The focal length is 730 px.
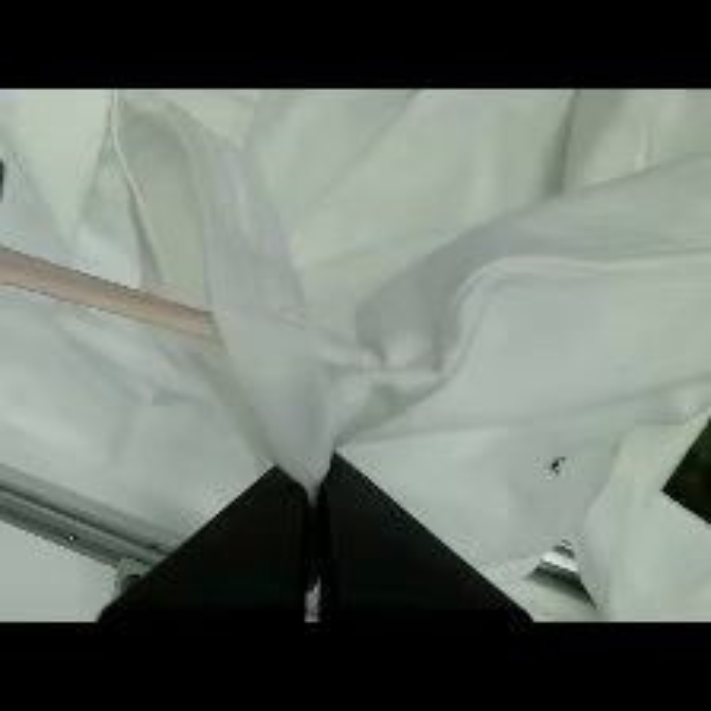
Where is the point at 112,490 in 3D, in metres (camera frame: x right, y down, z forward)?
(-0.138, 0.068, 0.512)

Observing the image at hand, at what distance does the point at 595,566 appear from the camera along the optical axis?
41.9cm

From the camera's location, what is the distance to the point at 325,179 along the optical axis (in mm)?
403

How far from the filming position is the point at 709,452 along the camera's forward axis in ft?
1.292

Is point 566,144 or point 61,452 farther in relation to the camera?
point 61,452

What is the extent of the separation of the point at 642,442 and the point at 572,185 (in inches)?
5.67

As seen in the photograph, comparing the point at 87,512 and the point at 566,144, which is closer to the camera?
the point at 566,144

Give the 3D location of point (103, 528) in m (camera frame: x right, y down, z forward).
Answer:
(-0.147, 0.097, 0.521)

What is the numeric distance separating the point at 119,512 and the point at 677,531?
357 millimetres

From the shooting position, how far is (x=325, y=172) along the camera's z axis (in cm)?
40.2

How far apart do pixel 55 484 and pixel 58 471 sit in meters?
0.011

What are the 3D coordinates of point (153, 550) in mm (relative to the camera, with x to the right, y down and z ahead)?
(-109, 110, 511)

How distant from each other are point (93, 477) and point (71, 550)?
6.2 centimetres

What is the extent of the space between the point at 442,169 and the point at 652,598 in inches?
10.78

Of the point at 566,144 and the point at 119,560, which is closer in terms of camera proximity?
the point at 566,144

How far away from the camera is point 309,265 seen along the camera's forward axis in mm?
408

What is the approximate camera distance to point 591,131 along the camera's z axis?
1.170ft

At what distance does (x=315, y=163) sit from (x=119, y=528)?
0.942 ft

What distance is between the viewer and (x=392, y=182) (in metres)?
0.395

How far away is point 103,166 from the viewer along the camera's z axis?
0.381 m

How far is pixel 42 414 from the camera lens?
1.680 feet
